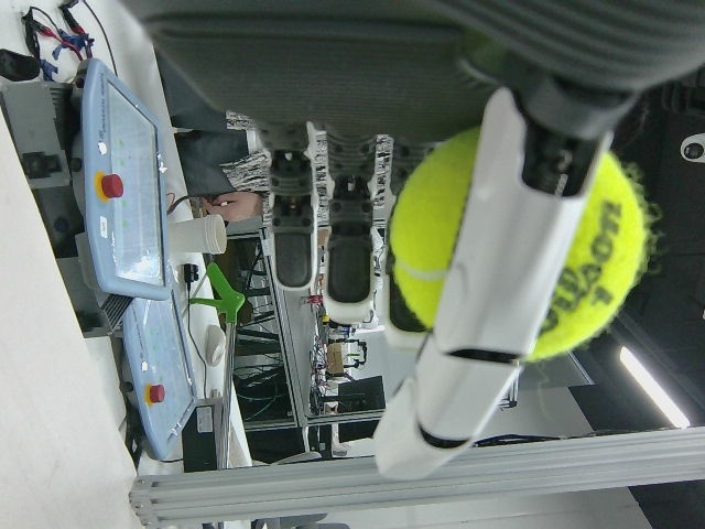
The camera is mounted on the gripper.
ball position in the image - (594, 265)
deeper object, pixel (142, 384) vs pixel (519, 443) - Pixel (142, 384)
camera-to-pixel (425, 346) distance - 3.8 inches
